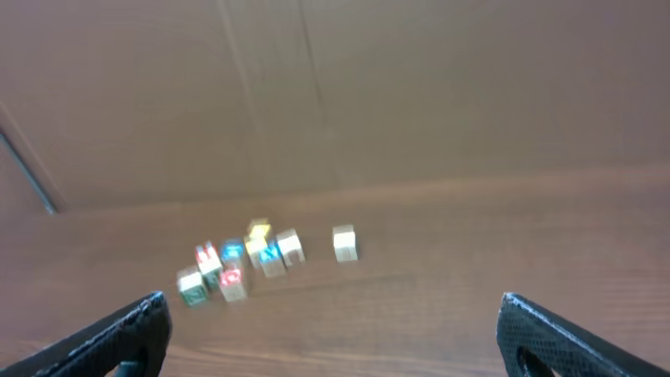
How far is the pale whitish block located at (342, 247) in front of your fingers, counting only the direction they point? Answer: 32.7 centimetres
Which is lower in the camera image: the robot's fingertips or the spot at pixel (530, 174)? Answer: the robot's fingertips
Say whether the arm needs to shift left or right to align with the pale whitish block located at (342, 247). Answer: right
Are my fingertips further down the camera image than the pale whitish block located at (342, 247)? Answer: yes
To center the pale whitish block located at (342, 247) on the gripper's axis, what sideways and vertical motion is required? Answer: right by 1.3 centimetres; down by 20.4 centimetres
